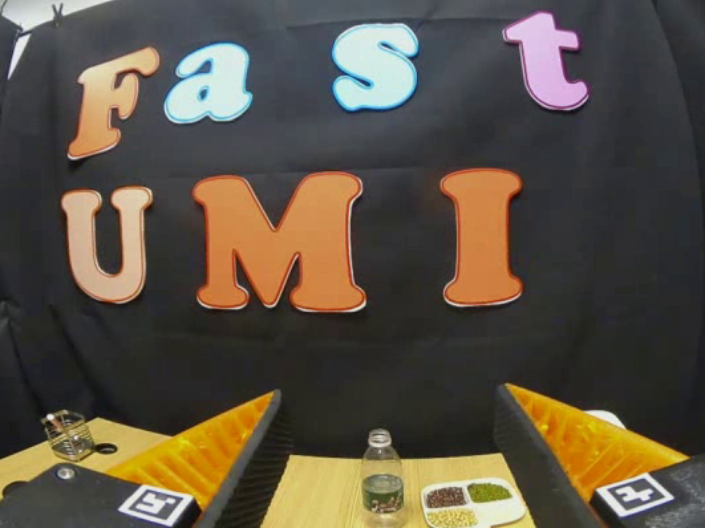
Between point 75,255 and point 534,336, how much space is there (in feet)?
3.235

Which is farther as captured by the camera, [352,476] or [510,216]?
[510,216]

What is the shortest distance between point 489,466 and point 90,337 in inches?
34.78

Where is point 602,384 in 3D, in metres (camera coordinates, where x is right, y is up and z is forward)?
(0.501, -0.300, 0.734)

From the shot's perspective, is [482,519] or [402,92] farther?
[402,92]

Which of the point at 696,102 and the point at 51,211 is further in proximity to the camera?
the point at 51,211

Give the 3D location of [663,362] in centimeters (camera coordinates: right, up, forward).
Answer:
(64.6, -26.7, 70.4)

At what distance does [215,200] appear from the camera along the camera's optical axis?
31.04 inches

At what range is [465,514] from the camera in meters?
0.507

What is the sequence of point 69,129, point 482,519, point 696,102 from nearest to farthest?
point 482,519
point 696,102
point 69,129

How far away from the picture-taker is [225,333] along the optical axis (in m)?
0.811

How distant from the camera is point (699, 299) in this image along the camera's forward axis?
0.687 metres

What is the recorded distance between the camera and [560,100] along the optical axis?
73.0 centimetres

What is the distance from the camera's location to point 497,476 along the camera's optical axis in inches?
24.01

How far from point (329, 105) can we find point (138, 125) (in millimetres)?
430

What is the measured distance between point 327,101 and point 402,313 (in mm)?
488

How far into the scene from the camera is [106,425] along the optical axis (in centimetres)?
79.6

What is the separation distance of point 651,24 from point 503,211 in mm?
722

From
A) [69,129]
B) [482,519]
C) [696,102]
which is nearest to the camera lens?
[482,519]

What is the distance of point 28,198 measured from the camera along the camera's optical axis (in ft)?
2.664

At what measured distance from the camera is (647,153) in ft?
2.324

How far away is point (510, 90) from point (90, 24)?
1.103m

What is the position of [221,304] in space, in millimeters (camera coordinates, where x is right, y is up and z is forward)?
(-255, -94, 797)
